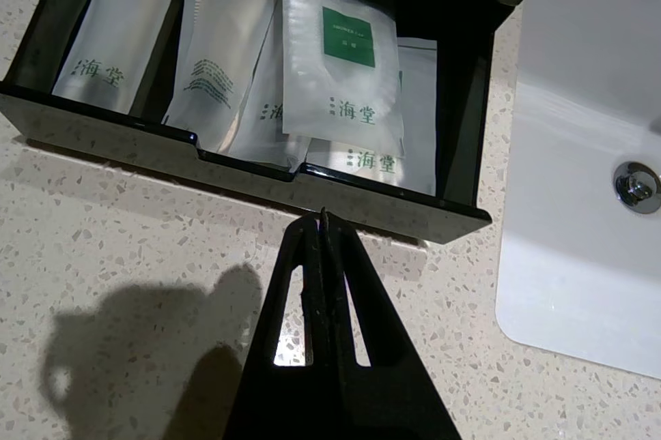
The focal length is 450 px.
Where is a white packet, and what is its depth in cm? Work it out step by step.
Position in the image: (115, 38)
Edges: (77, 33), (148, 62)
Apparent size = √((148 − 77)² + (62 − 33)²) = 77 px
True size ≈ 3.5 cm
Distance from the camera = focal length × true size ÷ apparent size = 450 × 3.5 ÷ 77 = 20.5 cm
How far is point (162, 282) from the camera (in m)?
0.214
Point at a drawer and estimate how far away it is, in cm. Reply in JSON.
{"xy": [70, 125], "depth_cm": 18.3}
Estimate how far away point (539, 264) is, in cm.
41.0
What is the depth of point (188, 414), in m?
0.203
